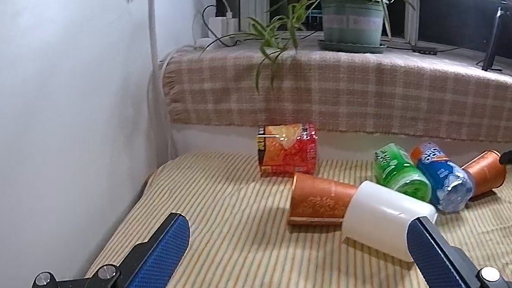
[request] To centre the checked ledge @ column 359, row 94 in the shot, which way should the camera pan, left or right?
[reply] right
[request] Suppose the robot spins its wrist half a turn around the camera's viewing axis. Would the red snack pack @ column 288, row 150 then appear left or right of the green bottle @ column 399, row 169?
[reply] right
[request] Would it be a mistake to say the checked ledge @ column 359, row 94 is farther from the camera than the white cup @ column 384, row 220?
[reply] no
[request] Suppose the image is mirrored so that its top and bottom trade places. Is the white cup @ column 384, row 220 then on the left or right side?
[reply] right
